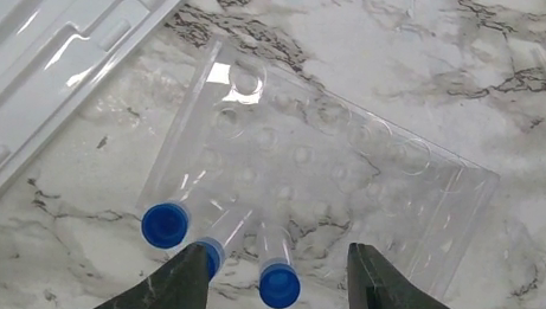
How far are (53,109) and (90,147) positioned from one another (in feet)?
0.08

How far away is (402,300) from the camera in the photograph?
97 millimetres

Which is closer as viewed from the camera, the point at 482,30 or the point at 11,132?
the point at 11,132

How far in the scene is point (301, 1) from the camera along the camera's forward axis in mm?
239

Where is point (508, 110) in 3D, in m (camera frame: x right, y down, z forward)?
(0.116, -0.021, 0.246)

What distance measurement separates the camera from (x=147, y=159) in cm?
23.8

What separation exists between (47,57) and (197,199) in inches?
3.39

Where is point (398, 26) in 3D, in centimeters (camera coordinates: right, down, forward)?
(5.9, -6.0, 24.2)

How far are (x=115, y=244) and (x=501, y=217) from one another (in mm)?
187

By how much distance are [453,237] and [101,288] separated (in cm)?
17.0

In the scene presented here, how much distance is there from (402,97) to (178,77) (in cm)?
10.4

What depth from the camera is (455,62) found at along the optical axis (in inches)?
9.59

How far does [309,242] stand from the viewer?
0.24 m

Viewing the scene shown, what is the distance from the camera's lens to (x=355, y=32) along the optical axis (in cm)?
24.1

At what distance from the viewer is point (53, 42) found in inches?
8.66

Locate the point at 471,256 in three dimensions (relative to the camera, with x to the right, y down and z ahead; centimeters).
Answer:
(10.0, 5.1, 24.7)

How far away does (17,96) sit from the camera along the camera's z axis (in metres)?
0.22

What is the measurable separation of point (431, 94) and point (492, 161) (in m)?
0.04

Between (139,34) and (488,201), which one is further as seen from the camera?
(488,201)

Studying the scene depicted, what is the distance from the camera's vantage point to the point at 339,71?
241mm

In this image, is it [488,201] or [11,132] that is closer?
[11,132]
